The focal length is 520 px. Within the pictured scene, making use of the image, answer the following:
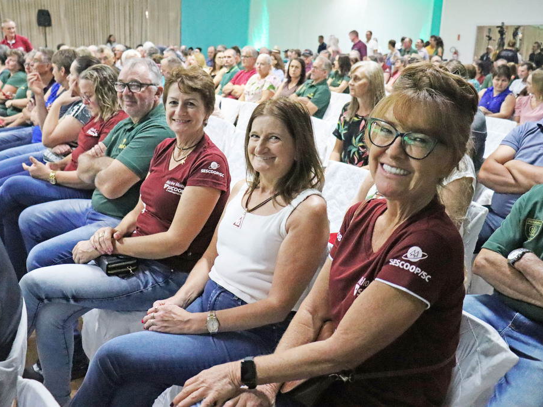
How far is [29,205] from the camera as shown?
3.03m

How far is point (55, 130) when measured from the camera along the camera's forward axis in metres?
3.41

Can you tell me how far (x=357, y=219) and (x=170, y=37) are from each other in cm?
1729

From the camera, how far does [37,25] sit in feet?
49.6

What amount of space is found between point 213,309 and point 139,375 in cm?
32

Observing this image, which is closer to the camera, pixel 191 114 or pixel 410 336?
pixel 410 336

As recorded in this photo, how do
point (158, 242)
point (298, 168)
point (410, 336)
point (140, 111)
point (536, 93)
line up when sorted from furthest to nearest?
point (536, 93) > point (140, 111) > point (158, 242) > point (298, 168) > point (410, 336)

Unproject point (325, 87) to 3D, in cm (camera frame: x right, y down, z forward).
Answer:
(57, -124, 555)

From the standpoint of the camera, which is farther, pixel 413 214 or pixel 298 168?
pixel 298 168

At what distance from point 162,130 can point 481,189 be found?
73.6 inches

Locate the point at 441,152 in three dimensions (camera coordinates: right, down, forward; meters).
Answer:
(0.37, -0.11, 1.15)

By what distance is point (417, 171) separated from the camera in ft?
3.80

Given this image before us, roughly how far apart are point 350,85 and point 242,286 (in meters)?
1.97

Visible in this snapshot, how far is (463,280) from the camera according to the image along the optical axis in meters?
1.14

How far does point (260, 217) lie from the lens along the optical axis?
1.63 m

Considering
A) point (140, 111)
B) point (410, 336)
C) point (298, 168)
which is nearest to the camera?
point (410, 336)

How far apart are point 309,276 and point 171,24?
56.4 feet

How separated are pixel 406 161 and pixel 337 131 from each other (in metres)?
2.24

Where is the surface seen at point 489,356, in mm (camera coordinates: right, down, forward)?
(480, 337, 1153)

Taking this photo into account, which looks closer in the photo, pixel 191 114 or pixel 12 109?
pixel 191 114

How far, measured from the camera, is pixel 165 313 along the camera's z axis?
5.19 feet

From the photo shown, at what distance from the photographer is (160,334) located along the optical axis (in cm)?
153

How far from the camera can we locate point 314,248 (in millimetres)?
1537
